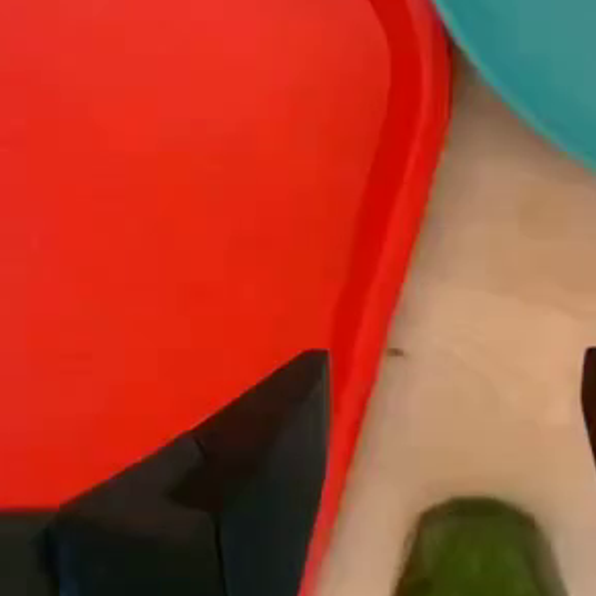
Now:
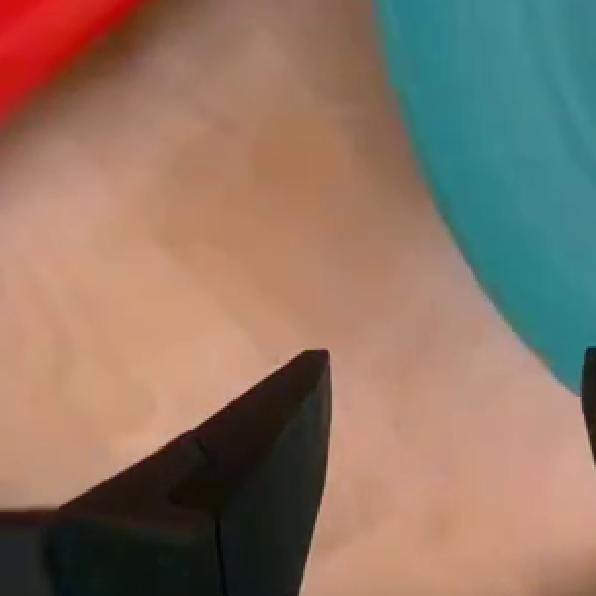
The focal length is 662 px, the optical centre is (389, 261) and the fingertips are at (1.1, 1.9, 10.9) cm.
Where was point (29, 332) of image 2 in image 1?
[464, 383]
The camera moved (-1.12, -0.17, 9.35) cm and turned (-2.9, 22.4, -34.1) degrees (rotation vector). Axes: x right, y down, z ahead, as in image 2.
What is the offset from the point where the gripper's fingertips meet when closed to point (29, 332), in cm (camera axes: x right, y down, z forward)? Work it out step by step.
Same point in image 1: (464, 383)
Lens distortion: small
Without the rotation = (464, 383) rotated by (2.9, -22.4, 34.1) degrees = (139, 300)
Disparity in x = 139 - 29 = 110 px
Pixels from centre = 139 - 389 = -250 px
Depth = (focal length × move right - pixels from centre × move ahead) / disparity = (662 × (-1.12) - (-250) × 9.35) / 110 = (-741.44 - (-2337.5)) / 110 = 1596.06 / 110 = 14.5 cm
Right of the camera = (x - centre x) × depth / focal length = (29 - 389) × 14.5 / 662 = -7.9 cm
Down from the camera = (y - centre y) × depth / focal length = (332 - 261) × 14.5 / 662 = 1.6 cm
From the fingertips = (right, down, depth) - fingertips = (-7.9, 1.6, 14.5) - (1.1, 1.9, 10.9) = (-9.0, -0.3, 3.6) cm
Between the fingers? no
